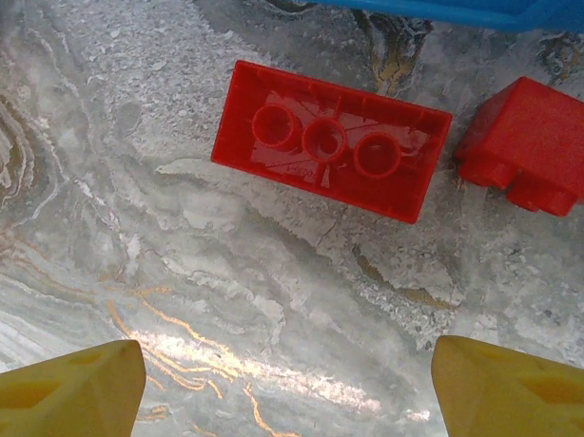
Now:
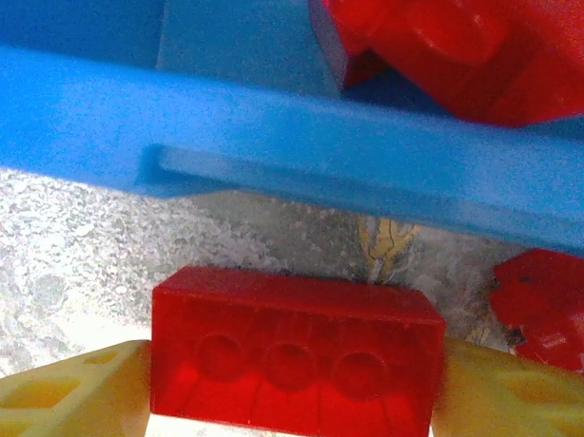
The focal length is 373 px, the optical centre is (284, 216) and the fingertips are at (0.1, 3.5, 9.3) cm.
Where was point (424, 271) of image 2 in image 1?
[424, 89]
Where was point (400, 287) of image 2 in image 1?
[405, 102]
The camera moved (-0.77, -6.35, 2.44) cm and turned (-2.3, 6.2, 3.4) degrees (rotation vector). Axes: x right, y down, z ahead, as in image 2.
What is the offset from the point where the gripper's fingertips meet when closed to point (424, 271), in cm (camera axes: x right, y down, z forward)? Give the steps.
Match in image 1: (424, 89)
Lens distortion: small
Corrected for the turn = (424, 89) rotated by (2.3, -6.2, -3.4) degrees = (373, 70)
Shift in y = 70 - 271 = -201 px
Pixels from centre = 70 - 216 = -146 px
Depth = (focal length * move down - pixels from centre * move ahead) / shift = (373 * (-6.35) - (-146) * 2.44) / (-201) = (-2368.55 - (-356.24)) / (-201) = -2012.31 / (-201) = 10.0 cm
Right of the camera = (x - centre x) * depth / focal length = (424 - 284) * 10.0 / 373 = 3.8 cm
Down from the camera = (y - centre y) * depth / focal length = (271 - 216) * 10.0 / 373 = 1.5 cm
From the fingertips = (right, down, depth) - fingertips = (3.8, 1.5, 10.0) - (0.1, 3.5, 9.3) = (3.7, -2.0, 0.7) cm
Between the fingers? maybe
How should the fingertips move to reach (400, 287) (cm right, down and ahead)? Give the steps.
Match in image 1: (405, 102)
Lens distortion: small
Corrected for the turn = (405, 102) rotated by (2.3, -6.2, -3.4) degrees = (356, 83)
Shift in y = 83 - 287 = -204 px
Pixels from centre = 83 - 216 = -133 px
Depth = (focal length * move down - pixels from centre * move ahead) / shift = (373 * (-6.35) - (-133) * 2.44) / (-204) = (-2368.55 - (-324.52)) / (-204) = -2044.03 / (-204) = 10.0 cm
Right of the camera = (x - centre x) * depth / focal length = (400 - 284) * 10.0 / 373 = 3.1 cm
Down from the camera = (y - centre y) * depth / focal length = (287 - 216) * 10.0 / 373 = 1.9 cm
From the fingertips = (right, down, depth) - fingertips = (3.1, 1.9, 10.0) - (0.1, 3.5, 9.3) = (3.0, -1.6, 0.7) cm
Between the fingers? maybe
